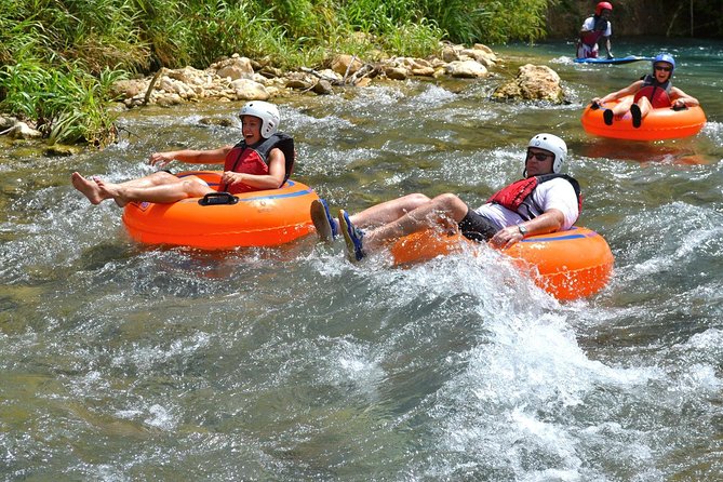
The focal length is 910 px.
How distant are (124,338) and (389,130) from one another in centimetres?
581

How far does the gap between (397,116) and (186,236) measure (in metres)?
5.19

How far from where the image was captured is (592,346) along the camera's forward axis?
486cm

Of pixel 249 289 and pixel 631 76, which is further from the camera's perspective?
pixel 631 76

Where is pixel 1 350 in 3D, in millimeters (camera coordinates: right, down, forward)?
(-1817, 554, 4613)

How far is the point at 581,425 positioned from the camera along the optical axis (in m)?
3.94

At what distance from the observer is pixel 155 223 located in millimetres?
6184

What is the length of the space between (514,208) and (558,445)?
2196mm

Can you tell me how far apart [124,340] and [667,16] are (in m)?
21.2

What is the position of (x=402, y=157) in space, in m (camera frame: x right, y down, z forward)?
(0.40, -0.82, 8.98)

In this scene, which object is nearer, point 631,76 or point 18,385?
point 18,385

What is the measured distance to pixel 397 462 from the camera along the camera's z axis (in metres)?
3.72

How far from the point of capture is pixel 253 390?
4.31m

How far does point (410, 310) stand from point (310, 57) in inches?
351

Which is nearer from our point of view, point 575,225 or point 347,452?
point 347,452

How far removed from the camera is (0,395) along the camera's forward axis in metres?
4.11

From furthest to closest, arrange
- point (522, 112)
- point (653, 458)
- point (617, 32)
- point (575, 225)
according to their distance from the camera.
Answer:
point (617, 32) → point (522, 112) → point (575, 225) → point (653, 458)

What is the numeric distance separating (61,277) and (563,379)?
3.24m

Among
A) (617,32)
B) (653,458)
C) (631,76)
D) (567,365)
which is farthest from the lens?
(617,32)

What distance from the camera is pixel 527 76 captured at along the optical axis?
12.2 metres

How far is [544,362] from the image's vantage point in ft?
14.6

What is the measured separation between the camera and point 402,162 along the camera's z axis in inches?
345

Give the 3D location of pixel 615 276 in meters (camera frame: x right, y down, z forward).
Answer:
(1.62, 0.22, 5.82)
